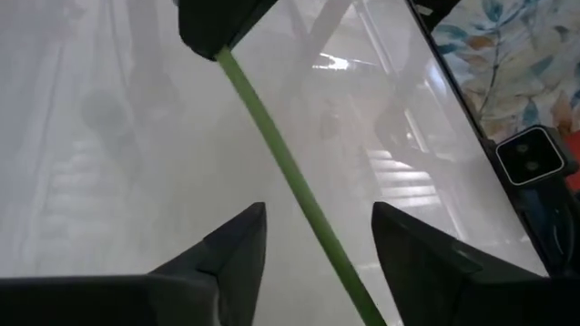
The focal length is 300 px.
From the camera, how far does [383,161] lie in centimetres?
23.2

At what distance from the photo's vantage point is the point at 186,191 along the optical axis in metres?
0.156

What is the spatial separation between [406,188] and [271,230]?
12.1 cm

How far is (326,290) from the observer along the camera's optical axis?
161 millimetres

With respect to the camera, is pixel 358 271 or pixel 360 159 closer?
pixel 358 271

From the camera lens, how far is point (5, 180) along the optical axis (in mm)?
125

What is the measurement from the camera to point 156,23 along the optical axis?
7.99 inches

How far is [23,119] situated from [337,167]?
176mm

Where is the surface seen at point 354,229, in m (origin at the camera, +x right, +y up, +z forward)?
(0.042, -0.043, 0.189)

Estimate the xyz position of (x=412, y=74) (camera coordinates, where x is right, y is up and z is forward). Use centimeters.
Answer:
(13.4, 9.7, 32.0)

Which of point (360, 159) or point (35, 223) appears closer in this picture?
point (35, 223)

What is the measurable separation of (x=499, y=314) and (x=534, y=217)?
0.293 metres

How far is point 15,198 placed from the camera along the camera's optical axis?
0.124 m

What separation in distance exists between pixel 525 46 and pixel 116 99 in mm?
1968

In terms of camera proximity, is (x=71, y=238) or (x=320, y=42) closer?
(x=71, y=238)

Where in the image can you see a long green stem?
(281, 158)

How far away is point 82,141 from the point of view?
0.479 ft

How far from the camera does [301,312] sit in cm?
15.0
